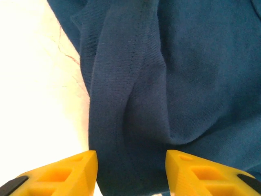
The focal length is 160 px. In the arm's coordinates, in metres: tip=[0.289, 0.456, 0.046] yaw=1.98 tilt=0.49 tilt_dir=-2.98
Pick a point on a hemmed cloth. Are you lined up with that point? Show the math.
Hemmed cloth: pixel (183, 61)
Going straight down, the gripper lands at: (131, 159)
Offset right in the picture: about 0.037 m
Offset up in the picture: about 0.059 m
Picture right, in the arm's axes = (cos(yaw), sin(yaw)) = (cos(1.98), sin(1.98)) = (-0.398, 0.917)
Picture up, in the arm's axes = (-sin(yaw), cos(yaw)) = (-0.917, -0.398)
Move = offset right * picture right + offset up * picture up = 0.037 * (-0.398, 0.917) + 0.059 * (-0.917, -0.398) = (-0.069, 0.010) m
New position = tip + move = (0.289, 0.456) + (-0.069, 0.010) = (0.220, 0.466) m
Length of the move = sqrt((-0.069)^2 + 0.010^2) = 0.070 m
Lined up (within 0.02 m)? 0.070 >= 0.02, so no
